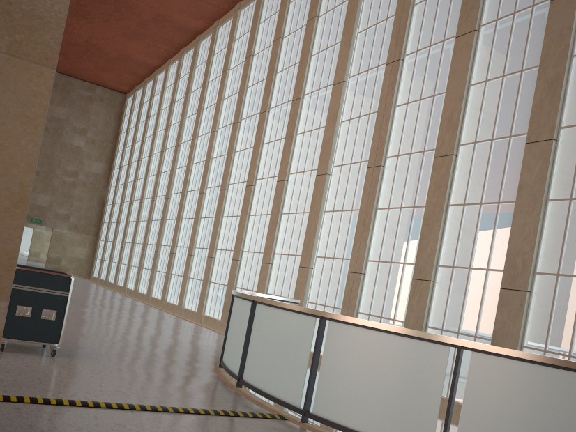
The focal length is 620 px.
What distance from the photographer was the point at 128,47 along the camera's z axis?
46946 mm

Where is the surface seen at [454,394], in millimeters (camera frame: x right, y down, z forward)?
(2131, 2277, 7663)

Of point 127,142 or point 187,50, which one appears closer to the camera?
point 187,50

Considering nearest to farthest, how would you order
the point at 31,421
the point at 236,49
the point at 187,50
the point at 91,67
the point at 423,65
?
the point at 31,421, the point at 423,65, the point at 236,49, the point at 187,50, the point at 91,67

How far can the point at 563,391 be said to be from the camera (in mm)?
7056

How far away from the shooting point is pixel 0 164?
5420 mm

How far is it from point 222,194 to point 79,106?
31519 millimetres

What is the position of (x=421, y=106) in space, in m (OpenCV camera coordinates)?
(4.04, -3.28, 18.89)

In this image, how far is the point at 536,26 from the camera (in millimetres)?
15483

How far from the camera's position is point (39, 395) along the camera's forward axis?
8.21m

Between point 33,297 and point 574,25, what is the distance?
12.9 metres

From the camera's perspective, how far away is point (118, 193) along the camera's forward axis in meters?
54.5

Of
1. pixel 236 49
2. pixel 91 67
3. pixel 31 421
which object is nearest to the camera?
pixel 31 421

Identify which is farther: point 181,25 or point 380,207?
point 181,25

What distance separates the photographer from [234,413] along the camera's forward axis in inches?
355

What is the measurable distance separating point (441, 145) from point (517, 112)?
2544mm

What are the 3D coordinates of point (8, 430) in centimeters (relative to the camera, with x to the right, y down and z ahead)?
(-295, 226, 644)

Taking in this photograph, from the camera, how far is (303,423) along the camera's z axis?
915 cm

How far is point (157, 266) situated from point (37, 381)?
31.2 m

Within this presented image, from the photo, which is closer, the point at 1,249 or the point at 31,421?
the point at 1,249

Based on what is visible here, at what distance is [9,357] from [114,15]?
3500cm

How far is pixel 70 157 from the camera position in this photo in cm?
5743

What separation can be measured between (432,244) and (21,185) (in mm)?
12900
